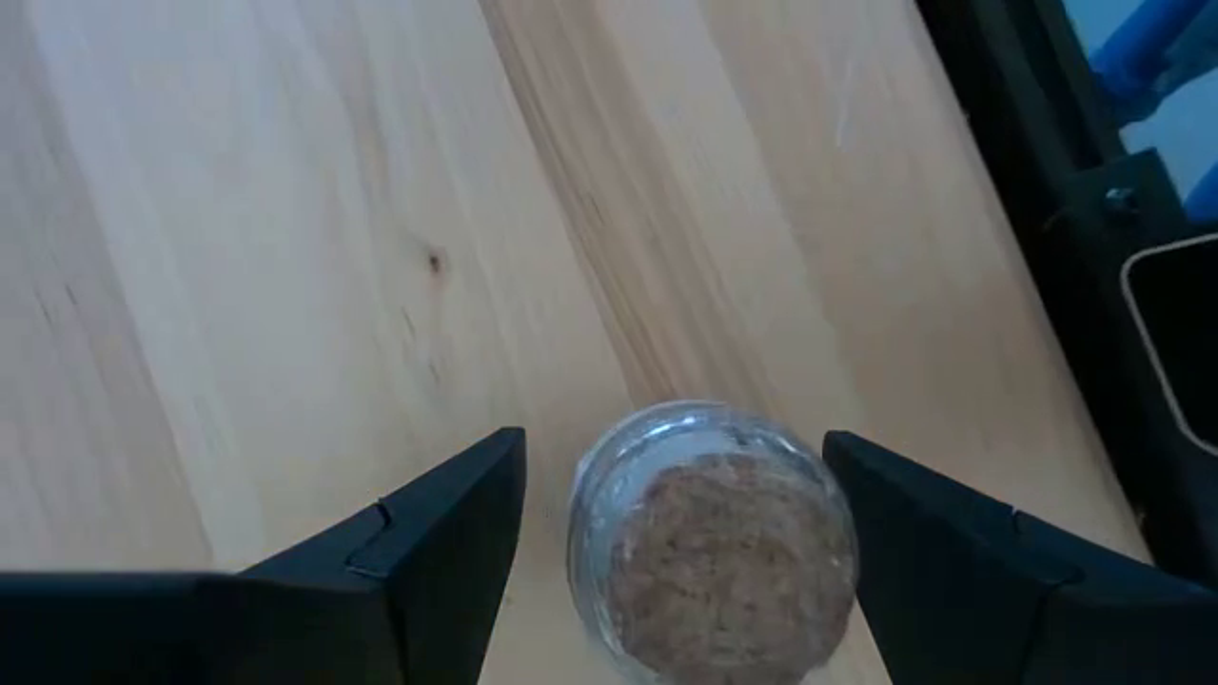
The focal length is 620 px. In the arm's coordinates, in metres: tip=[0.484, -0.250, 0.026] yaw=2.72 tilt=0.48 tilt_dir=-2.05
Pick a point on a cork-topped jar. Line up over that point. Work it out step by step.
Cork-topped jar: pixel (714, 543)
Where the gripper would land: (671, 456)
Offset right in the image ≈ 0.001 m
Offset up in the image ≈ -0.009 m
Image right, in the arm's axes = (cos(yaw), sin(yaw)) = (cos(2.72), sin(2.72)) = (-0.912, 0.409)
Image up, in the arm's axes = (-sin(yaw), cos(yaw)) = (-0.409, -0.912)
Move = offset right × image right + offset up × image up = 0.001 × (-0.912, 0.409) + (-0.009) × (-0.409, -0.912) = (0.003, 0.009) m
New position = tip + move = (0.484, -0.250) + (0.003, 0.009) = (0.487, -0.241) m
Length of the move = √(0.003² + 0.009²) = 0.009 m
Lined up before moving (within 0.02 m)? 0.009 < 0.02, so yes
